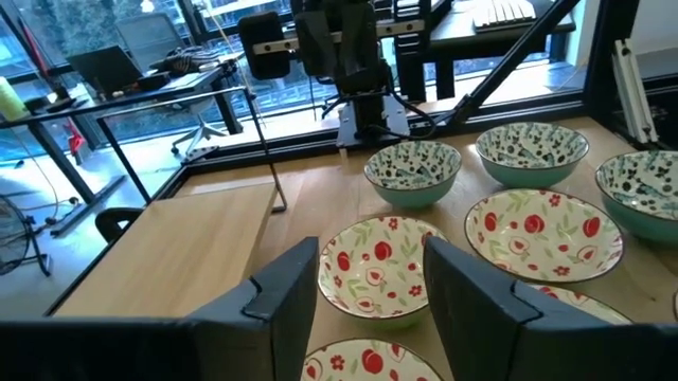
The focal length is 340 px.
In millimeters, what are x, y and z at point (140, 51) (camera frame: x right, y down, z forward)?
(-1550, -1092, 2601)

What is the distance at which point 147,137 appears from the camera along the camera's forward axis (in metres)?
3.24

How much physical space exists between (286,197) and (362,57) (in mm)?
254

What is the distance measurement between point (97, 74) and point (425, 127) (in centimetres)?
207.0

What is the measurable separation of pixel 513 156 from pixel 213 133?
286.6cm

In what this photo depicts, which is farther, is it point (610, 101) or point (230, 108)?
point (230, 108)

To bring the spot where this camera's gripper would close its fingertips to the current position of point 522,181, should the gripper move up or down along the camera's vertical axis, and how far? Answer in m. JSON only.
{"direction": "up", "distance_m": 0.032}

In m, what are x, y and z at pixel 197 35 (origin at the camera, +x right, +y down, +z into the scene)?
(-1.241, -1.358, 2.916)

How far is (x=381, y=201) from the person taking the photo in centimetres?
46.4

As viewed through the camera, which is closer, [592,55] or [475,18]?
[592,55]

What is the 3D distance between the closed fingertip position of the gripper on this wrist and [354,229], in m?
0.24

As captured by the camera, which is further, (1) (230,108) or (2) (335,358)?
(1) (230,108)

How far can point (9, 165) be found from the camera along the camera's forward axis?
304.0 centimetres

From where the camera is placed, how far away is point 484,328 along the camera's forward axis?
0.07 m

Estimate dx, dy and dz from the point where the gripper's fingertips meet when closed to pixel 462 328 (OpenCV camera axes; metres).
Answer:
(0.018, 0.013, -0.030)

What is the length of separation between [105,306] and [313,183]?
0.31 m

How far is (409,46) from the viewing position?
37.0 centimetres

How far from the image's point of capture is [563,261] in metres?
0.31

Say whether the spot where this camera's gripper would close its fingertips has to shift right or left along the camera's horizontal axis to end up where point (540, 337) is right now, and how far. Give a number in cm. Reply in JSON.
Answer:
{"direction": "right", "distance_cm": 2.1}

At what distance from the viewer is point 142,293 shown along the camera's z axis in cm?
35.2

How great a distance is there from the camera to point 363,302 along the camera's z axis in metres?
0.32

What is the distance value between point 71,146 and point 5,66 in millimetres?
778

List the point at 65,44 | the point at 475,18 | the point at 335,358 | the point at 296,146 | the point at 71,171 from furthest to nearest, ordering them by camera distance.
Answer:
the point at 65,44 → the point at 71,171 → the point at 475,18 → the point at 296,146 → the point at 335,358

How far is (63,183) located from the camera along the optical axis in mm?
2824

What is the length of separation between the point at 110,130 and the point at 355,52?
36.4cm

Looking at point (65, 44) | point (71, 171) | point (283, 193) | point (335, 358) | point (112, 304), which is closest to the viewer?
point (335, 358)

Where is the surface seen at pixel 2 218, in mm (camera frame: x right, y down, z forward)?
(-1924, 144, 1919)
